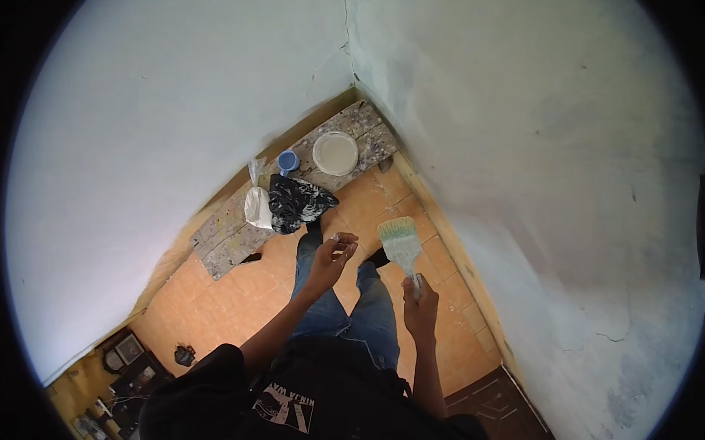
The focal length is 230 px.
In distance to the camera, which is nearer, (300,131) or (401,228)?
(401,228)

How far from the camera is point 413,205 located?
4.244 ft

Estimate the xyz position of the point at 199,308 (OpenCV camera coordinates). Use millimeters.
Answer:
(-1284, 722, 1517)

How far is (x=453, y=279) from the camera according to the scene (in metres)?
1.36

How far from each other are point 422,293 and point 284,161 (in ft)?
2.18

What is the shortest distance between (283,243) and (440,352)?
1.39 m

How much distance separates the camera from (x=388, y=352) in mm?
558

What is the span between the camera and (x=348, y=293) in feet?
4.81

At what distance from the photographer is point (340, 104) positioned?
940 mm

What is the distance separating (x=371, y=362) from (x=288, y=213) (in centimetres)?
60.8

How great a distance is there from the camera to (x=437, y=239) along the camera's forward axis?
1.35 m

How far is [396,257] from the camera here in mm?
422

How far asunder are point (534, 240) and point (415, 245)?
244 millimetres

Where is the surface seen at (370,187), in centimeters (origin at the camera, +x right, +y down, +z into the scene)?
(10.7, -18.9, 134.0)

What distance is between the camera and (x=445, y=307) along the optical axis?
1.40m

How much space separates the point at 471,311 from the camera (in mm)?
1380

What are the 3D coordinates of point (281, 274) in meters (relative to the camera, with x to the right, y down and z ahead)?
(-0.465, 0.355, 1.434)

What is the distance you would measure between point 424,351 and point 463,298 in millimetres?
1190

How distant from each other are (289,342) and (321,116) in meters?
0.86
